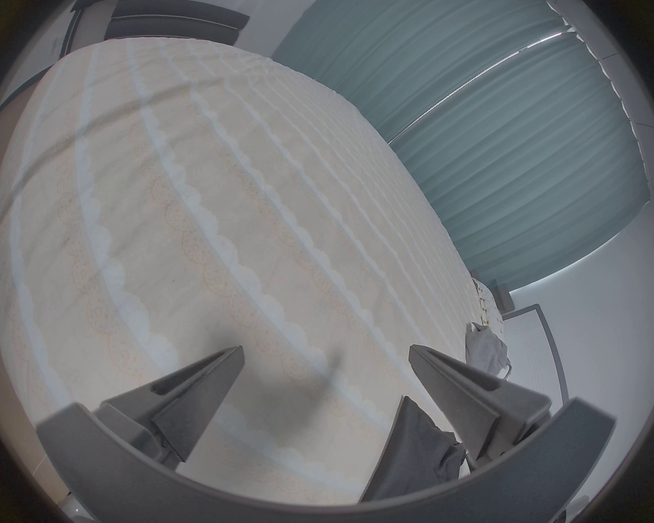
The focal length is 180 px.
Measured in 3D, the distance from point [235, 157] to point [397, 318] is two hundred eighty-four millimetres.
Point [214, 328] and point [351, 375] sit about one hundred twenty-eight millimetres from each other.
The range from the camera to point [351, 375] is one hundred fifty-three millimetres.
Along the camera's viewing axis, point [427, 297] is three hundred forty-one millimetres out.
The camera depth at point [397, 318] is two hundred thirty-seven millimetres.
From where the picture was taken, point [479, 178] is about one thousand eighteen millimetres away.
